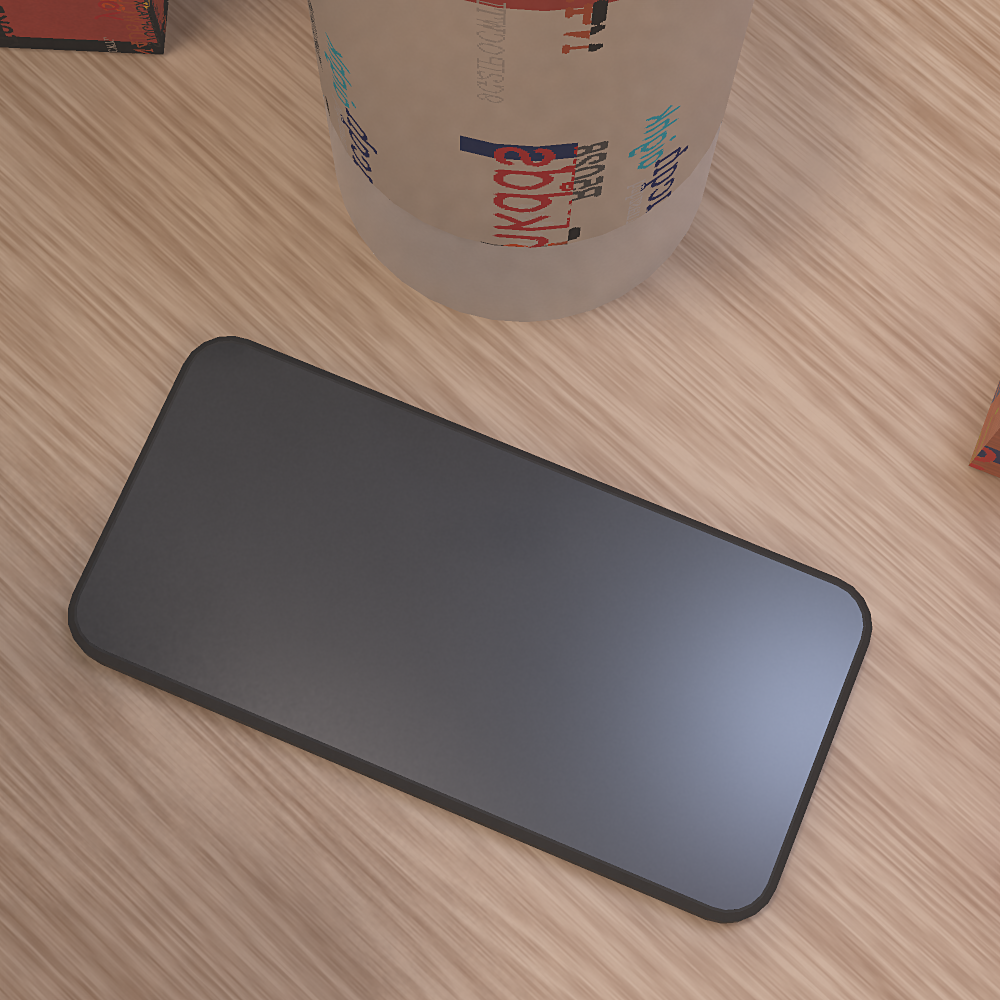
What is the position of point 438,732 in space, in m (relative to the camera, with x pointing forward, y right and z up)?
(0.388, -0.011, -0.043)

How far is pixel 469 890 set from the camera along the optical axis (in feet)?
1.275

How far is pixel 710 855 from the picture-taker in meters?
0.383

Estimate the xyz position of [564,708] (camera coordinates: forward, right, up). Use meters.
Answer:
(0.389, 0.012, -0.038)

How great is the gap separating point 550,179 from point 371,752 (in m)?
0.111

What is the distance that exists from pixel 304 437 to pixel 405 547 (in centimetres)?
2.9

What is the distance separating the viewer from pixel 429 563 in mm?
396

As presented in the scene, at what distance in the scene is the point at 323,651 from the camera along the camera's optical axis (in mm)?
391

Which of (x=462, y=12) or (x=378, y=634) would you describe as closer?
(x=462, y=12)

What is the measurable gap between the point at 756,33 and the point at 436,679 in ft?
0.493

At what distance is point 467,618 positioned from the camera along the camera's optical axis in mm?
393

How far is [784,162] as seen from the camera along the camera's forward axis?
0.426 meters

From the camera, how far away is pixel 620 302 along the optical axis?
418mm

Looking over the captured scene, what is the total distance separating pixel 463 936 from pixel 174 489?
0.099 meters

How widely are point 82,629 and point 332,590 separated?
0.047m

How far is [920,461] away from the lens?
0.410 meters

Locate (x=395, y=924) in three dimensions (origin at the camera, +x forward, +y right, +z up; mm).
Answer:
(387, -19, -78)

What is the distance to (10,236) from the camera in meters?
0.420

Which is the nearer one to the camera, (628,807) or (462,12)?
(462,12)

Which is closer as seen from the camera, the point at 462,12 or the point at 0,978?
the point at 462,12

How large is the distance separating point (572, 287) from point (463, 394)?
3.1 cm
